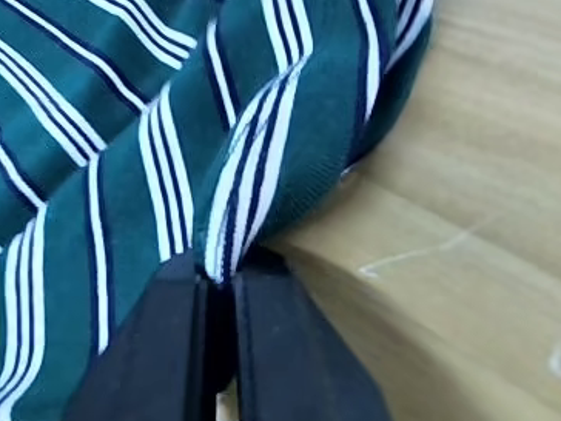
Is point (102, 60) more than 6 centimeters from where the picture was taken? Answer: yes
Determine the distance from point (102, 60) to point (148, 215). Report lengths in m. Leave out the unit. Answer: 0.07
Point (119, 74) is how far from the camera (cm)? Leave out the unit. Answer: 14
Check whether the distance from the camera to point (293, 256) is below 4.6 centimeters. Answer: no
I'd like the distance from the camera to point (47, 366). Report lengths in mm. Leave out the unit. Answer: 105
